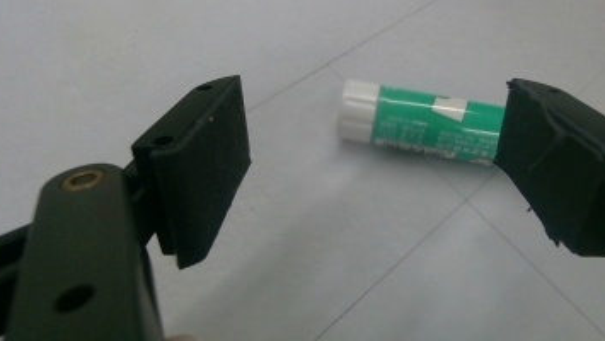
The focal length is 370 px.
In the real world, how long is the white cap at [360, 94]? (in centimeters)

2.3 cm

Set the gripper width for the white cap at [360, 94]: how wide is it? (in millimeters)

13 mm

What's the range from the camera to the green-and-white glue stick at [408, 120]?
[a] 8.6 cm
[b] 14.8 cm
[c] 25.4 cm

[b] 14.8 cm

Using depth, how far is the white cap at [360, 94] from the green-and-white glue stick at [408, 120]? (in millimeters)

22 mm

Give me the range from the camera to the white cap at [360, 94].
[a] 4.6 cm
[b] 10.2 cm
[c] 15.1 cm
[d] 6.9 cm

[c] 15.1 cm

